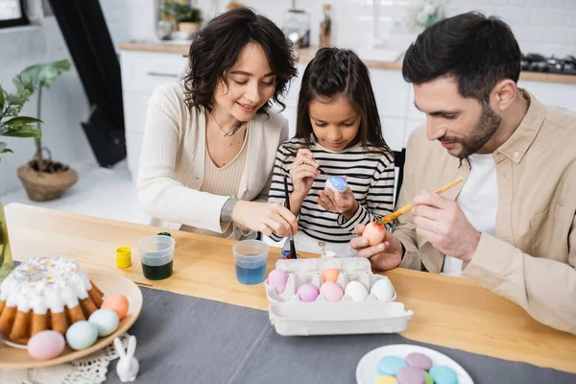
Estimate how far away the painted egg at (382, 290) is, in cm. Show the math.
Endpoints: (369, 291), (395, 291)
Actual size: about 5.8 cm
Size in the image = 395 - 369 = 26 px
Focal length: about 540 px
Depth = focal length * actual size / size in the image = 540 * 5.8 / 26 = 120.5 cm
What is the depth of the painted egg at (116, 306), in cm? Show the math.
Endpoints: (103, 299), (127, 314)
Actual size: about 5.9 cm
Size in the image = sqrt((127 - 103)^2 + (314 - 299)^2) = 28 px
Depth = focal length * actual size / size in the image = 540 * 5.9 / 28 = 113.8 cm
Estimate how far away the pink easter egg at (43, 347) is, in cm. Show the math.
Endpoints: (27, 345), (65, 345)
Actual size: about 7.2 cm
Size in the image = 65 - 27 = 38 px
Depth = focal length * actual size / size in the image = 540 * 7.2 / 38 = 102.3 cm
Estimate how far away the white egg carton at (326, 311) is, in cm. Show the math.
Endpoints: (268, 315), (413, 312)
Actual size: about 30.3 cm
Size in the image = sqrt((413 - 268)^2 + (315 - 312)^2) = 145 px
Depth = focal length * actual size / size in the image = 540 * 30.3 / 145 = 112.8 cm
